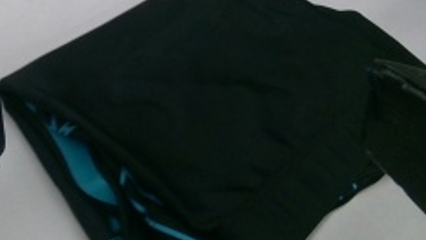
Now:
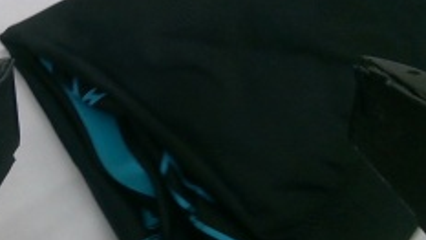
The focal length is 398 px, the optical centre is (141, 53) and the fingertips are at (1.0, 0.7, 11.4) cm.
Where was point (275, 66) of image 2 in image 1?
[214, 97]
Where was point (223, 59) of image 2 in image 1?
[172, 93]
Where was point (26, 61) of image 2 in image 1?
[15, 106]
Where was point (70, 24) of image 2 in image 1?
[49, 73]
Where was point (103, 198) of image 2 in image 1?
[78, 211]
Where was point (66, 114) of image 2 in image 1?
[47, 145]
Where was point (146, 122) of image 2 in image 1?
[107, 145]
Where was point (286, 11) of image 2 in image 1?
[224, 52]
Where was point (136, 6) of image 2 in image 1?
[102, 55]
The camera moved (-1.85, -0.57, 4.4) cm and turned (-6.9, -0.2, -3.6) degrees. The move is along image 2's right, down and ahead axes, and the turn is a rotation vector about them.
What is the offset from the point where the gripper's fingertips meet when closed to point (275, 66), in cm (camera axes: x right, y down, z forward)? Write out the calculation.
Match in image 1: (214, 97)
Lens distortion: small
Corrected for the turn = (214, 97) rotated by (6.9, 0.2, 3.6) degrees = (214, 53)
Shift in x = 214 − 275 = -61 px
Pixels from centre = 214 − 141 = 73 px
Depth = (focal length × move right − pixels from centre × move ahead) / shift = (398 × (-1.85) − 73 × 4.4) / (-61) = (-736.3 − 321.2) / (-61) = -1057.5 / (-61) = 17.3 cm
Right of the camera = (x − centre x) × depth / focal length = (275 − 141) × 17.3 / 398 = 5.8 cm
Down from the camera = (y − centre y) × depth / focal length = (66 − 53) × 17.3 / 398 = 0.6 cm
Offset = (right, down, depth) − fingertips = (5.8, 0.6, 17.3) − (1.0, 0.7, 11.4) = (4.8, -0.1, 5.9) cm
Between the fingers? no
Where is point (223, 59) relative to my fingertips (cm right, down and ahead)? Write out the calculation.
Match in image 1: (172, 93)
Lens distortion: small
Corrected for the turn = (172, 93) rotated by (6.9, 0.2, 3.6) degrees = (172, 47)
Shift in x = 172 − 223 = -51 px
Pixels from centre = 172 − 141 = 31 px
Depth = (focal length × move right − pixels from centre × move ahead) / shift = (398 × (-1.85) − 31 × 4.4) / (-51) = (-736.3 − 136.4) / (-51) = -872.7 / (-51) = 17.1 cm
Right of the camera = (x − centre x) × depth / focal length = (223 − 141) × 17.1 / 398 = 3.5 cm
Down from the camera = (y − centre y) × depth / focal length = (59 − 53) × 17.1 / 398 = 0.3 cm
Offset = (right, down, depth) − fingertips = (3.5, 0.3, 17.1) − (1.0, 0.7, 11.4) = (2.5, -0.4, 5.7) cm
Between the fingers? no
